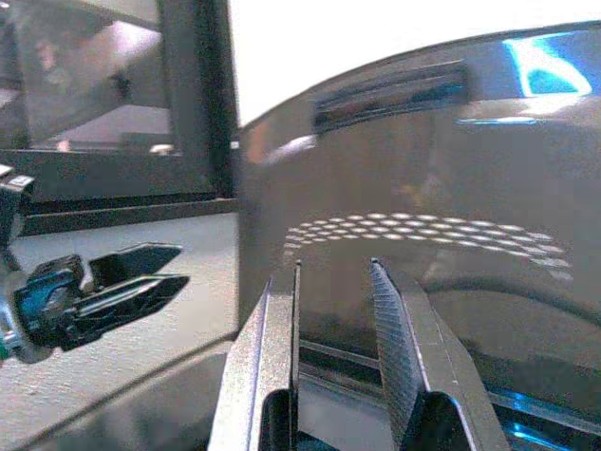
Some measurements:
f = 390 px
What distance is pixel x=392, y=130 from the camera at? No need to be exact. Say it as you would aloud.
thirty-five centimetres
From where this photo was taken, how far away is pixel x=511, y=343? No need to be exact. Say it as you would aloud.
thirty centimetres
Estimate how far from the lens pixel x=159, y=385 is. No need to be exact. Say it as you would aloud.
forty-two centimetres
Need to know how much deeper pixel x=554, y=112 is than pixel x=441, y=388. No need to be exact. Say it as you would aloud.
twenty centimetres
Could you tell me how far apart pixel x=554, y=112 and pixel x=511, y=343 really are? No need to be exact. Say it as you would aloud.
seventeen centimetres
Depth check: which is nearer the camera, pixel x=88, y=413 or pixel x=67, y=197?
pixel x=88, y=413
